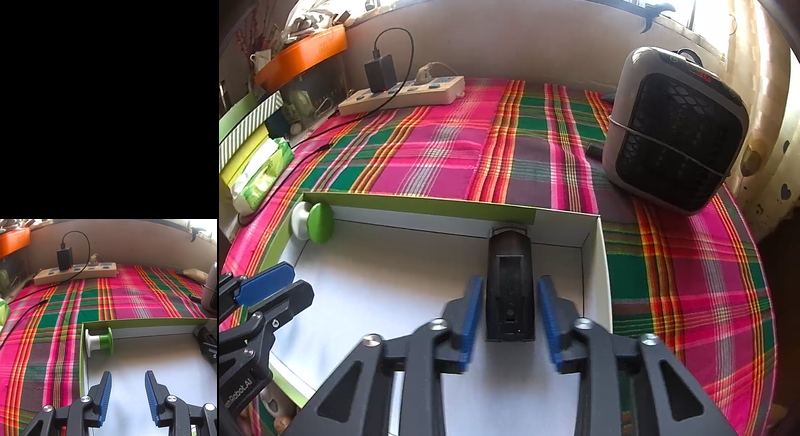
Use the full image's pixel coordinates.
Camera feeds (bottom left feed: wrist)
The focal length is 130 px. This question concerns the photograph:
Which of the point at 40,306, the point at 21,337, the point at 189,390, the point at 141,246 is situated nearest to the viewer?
the point at 189,390

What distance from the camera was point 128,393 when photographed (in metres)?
0.12

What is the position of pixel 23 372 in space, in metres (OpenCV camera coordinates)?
(-0.124, 0.057, 0.143)

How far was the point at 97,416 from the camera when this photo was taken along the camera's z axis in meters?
0.06

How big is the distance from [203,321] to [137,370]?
0.14 m

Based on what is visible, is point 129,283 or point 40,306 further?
point 129,283

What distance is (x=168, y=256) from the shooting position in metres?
0.43

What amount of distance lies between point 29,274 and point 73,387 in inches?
20.47

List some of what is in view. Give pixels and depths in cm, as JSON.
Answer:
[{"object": "power strip", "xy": [76, 271], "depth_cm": 32.5}, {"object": "shallow green-rimmed white box", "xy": [144, 321], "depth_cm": 16.3}]

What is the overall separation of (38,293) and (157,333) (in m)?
0.30

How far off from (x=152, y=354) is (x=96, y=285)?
0.716 ft

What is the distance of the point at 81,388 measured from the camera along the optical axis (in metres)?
0.10

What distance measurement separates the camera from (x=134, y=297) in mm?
266

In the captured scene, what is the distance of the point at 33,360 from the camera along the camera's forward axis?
157 mm

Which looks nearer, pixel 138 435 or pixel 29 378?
pixel 138 435

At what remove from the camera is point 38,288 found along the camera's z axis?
1.050 ft

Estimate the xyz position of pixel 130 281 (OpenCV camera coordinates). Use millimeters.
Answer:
(57, -128, 329)

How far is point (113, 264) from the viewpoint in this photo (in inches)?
14.30
